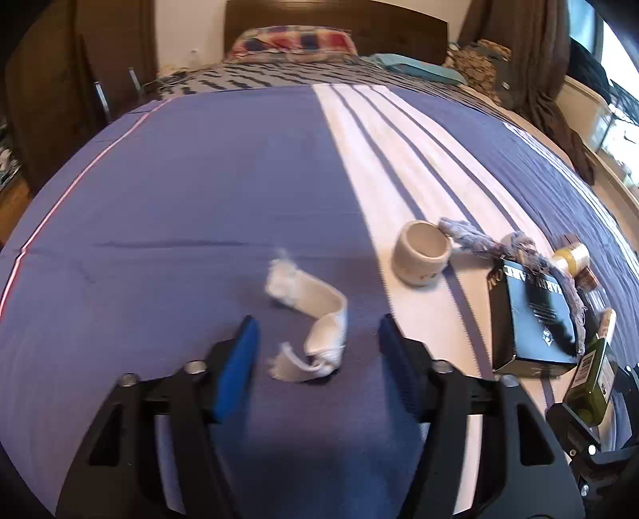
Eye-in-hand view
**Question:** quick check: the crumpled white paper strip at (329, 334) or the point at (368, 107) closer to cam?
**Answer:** the crumpled white paper strip at (329, 334)

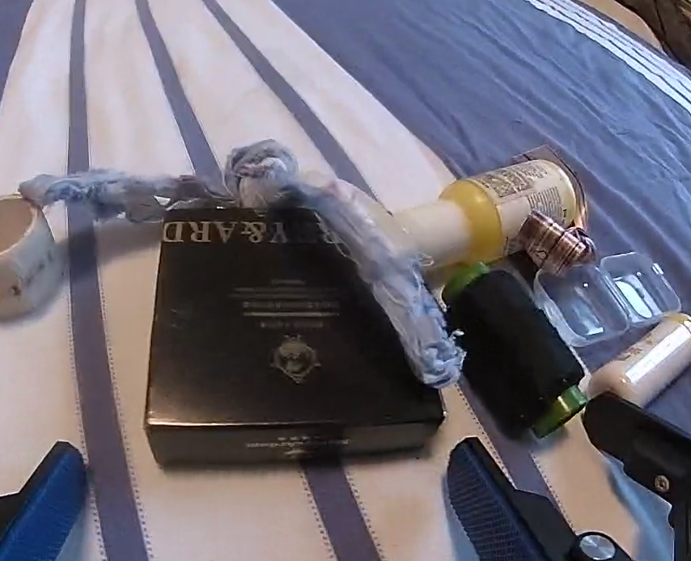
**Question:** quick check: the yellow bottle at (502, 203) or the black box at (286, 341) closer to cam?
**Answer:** the black box

